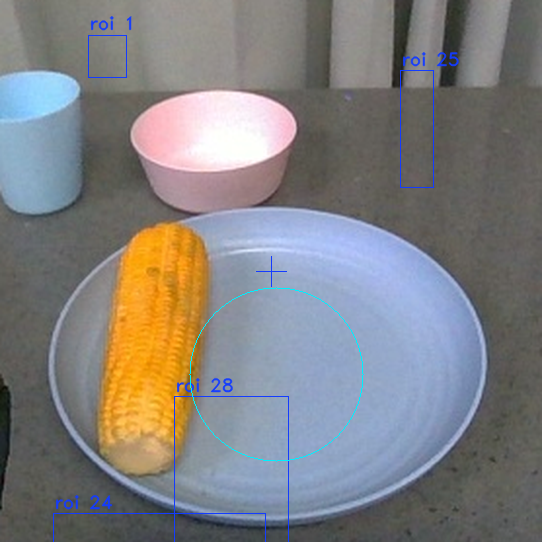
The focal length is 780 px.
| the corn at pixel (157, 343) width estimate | 5 cm |
